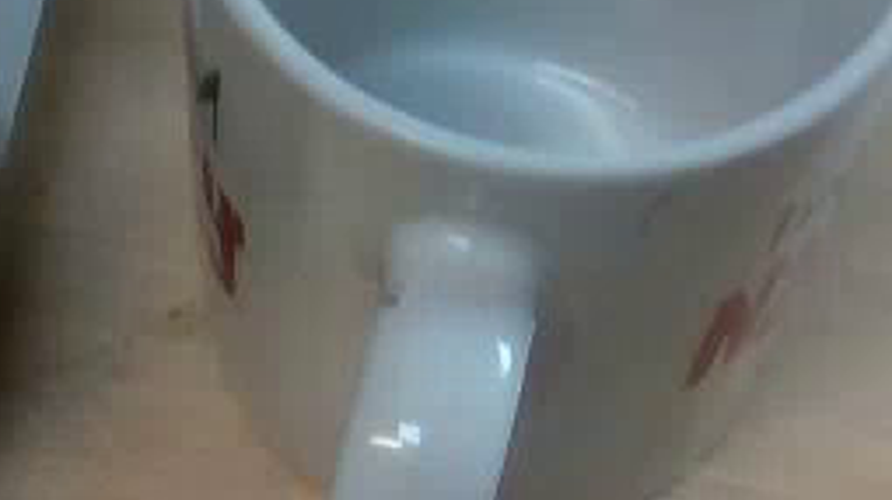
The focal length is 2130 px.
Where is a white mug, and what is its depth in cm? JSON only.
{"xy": [561, 1], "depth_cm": 30.4}
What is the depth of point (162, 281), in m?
0.308
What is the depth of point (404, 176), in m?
0.213
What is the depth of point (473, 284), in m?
0.215
